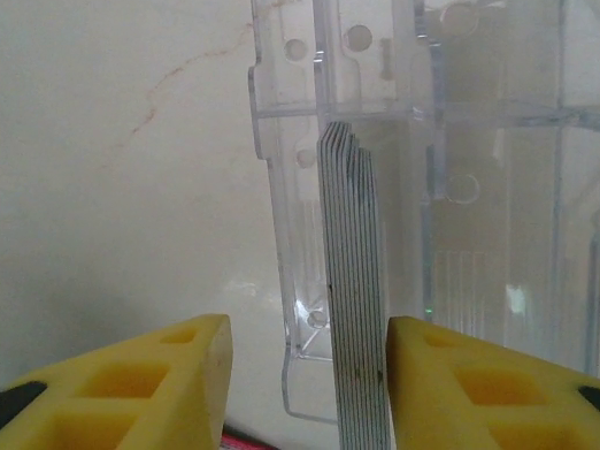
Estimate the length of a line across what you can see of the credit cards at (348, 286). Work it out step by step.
Physical size ≈ 1.1 cm
Edges: (328, 288), (383, 284)
Size in the image = √((383 − 328)² + (288 − 284)²) = 55 px
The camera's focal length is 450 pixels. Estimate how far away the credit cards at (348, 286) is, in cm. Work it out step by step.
Depth = focal length × physical size ÷ size in the image = 450 × 1.1 ÷ 55 = 9.0 cm
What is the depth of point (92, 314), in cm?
20.3
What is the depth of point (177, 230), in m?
0.18
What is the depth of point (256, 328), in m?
0.18
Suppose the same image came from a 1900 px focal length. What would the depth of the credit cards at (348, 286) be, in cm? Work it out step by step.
Depth = focal length × physical size ÷ size in the image = 1900 × 1.1 ÷ 55 = 38.0 cm
